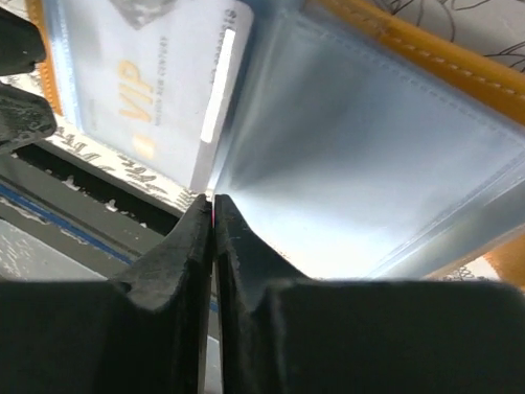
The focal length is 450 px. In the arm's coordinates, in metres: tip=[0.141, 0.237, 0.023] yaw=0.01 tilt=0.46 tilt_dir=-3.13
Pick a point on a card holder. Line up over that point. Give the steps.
Card holder: at (354, 148)
Going straight down, the gripper lands at: (227, 180)
Offset right in the image ≈ 0.036 m
Offset up in the image ≈ 0.037 m
Image right, in the arm's axes = (cos(yaw), sin(yaw)) = (cos(0.01), sin(0.01)) = (1.000, 0.010)
Image up, in the arm's axes = (-sin(yaw), cos(yaw)) = (-0.010, 1.000)
Move = offset right × image right + offset up × image up = 0.036 × (1.000, 0.010) + 0.037 × (-0.010, 1.000) = (0.036, 0.037) m
New position = tip + move = (0.141, 0.237) + (0.036, 0.037) = (0.177, 0.274) m
Length of the move = √(0.036² + 0.037²) = 0.052 m
Already lined up (within 0.02 m)? 0.052 ≥ 0.02, so no
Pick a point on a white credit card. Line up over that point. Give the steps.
White credit card: at (157, 30)
Going straight down, the gripper lands at: (227, 180)
Offset right in the image ≈ -0.021 m
Offset up in the image ≈ 0.054 m
Image right, in the arm's axes = (cos(yaw), sin(yaw)) = (cos(0.01), sin(0.01)) = (1.000, 0.010)
Image up, in the arm's axes = (-sin(yaw), cos(yaw)) = (-0.010, 1.000)
Move = offset right × image right + offset up × image up = -0.021 × (1.000, 0.010) + 0.054 × (-0.010, 1.000) = (-0.022, 0.054) m
New position = tip + move = (0.141, 0.237) + (-0.022, 0.054) = (0.119, 0.291) m
Length of the move = √((-0.022)² + 0.054²) = 0.058 m
Already lined up (within 0.02 m)? 0.058 ≥ 0.02, so no
